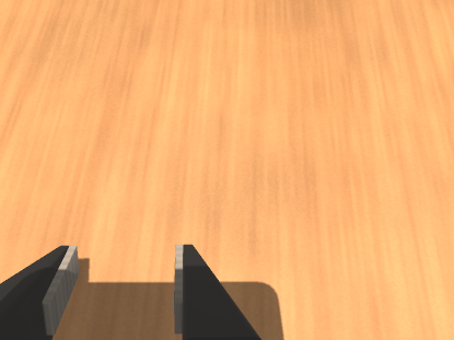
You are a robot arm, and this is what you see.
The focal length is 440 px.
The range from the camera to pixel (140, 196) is 5.6 inches.
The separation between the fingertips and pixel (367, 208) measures 3.1 inches.
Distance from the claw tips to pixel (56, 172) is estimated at 2.0 inches.
